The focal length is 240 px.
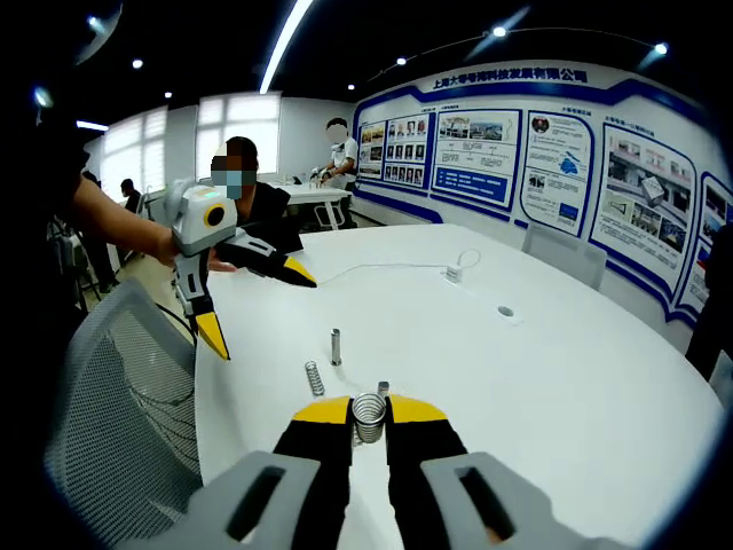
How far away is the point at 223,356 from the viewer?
0.579 feet

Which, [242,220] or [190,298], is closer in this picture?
[190,298]

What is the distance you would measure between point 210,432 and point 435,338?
0.37 metres

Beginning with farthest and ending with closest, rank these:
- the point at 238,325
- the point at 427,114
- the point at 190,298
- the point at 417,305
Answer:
the point at 427,114, the point at 417,305, the point at 238,325, the point at 190,298

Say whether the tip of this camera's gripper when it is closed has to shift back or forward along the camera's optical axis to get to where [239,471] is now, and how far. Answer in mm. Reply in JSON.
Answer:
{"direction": "back", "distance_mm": 80}

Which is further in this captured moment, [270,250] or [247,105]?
[247,105]

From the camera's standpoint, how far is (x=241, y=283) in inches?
20.35

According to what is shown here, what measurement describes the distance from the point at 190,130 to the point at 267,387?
16.282 ft

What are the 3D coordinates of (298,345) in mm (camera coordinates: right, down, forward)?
(-113, 96, 356)

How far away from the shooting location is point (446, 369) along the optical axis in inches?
12.97

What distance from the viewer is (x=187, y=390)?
10.52 inches

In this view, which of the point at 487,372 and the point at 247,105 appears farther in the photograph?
the point at 247,105

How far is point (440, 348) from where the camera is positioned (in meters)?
0.37

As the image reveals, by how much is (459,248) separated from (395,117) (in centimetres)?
331.6

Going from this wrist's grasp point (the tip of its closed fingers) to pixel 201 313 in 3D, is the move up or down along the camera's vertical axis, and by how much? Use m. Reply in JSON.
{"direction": "up", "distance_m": 0.034}

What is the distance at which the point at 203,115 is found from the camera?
9.120ft

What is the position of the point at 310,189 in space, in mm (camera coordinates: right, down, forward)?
(-669, -1055, 2499)

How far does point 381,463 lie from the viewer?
200 millimetres

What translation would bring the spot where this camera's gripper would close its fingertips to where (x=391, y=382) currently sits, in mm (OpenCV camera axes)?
(23, 71, 181)

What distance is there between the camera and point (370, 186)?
4.23m

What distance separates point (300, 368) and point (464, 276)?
0.50 m

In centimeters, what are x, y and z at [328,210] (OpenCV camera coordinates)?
(-41.8, -72.4, 226.9)

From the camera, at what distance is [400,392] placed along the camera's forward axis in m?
0.29

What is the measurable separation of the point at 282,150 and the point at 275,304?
14.822 ft

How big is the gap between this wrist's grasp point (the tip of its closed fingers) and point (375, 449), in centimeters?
14.6

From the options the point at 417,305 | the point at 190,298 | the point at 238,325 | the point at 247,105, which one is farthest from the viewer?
the point at 247,105

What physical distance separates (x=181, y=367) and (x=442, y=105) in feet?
10.80
